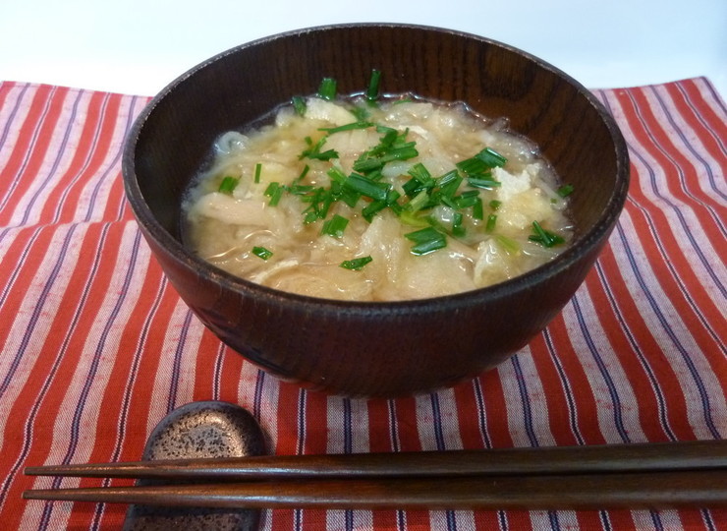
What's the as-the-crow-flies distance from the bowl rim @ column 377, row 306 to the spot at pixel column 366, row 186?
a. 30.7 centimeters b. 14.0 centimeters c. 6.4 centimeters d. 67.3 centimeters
c.
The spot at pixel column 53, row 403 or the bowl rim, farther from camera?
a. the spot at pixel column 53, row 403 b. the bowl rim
a.
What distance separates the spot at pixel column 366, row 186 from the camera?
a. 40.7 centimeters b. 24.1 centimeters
b.
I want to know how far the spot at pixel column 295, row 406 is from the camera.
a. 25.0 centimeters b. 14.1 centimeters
a.
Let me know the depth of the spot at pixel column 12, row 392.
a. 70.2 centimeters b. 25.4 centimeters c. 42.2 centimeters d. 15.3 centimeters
b.
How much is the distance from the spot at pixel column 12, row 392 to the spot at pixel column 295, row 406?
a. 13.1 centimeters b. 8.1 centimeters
b.
